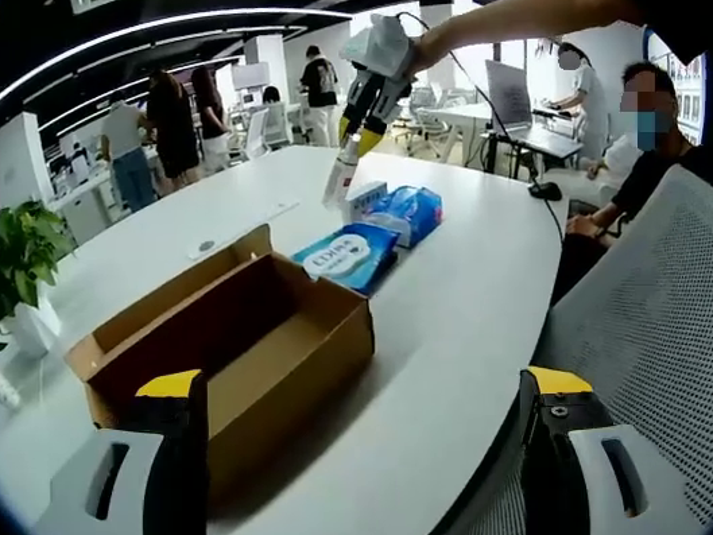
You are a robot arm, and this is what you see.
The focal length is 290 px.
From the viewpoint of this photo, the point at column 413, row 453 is 21.6 cm away.
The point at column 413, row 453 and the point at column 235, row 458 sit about 15.4 cm from each other.
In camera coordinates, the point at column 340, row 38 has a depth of 454.7 cm.
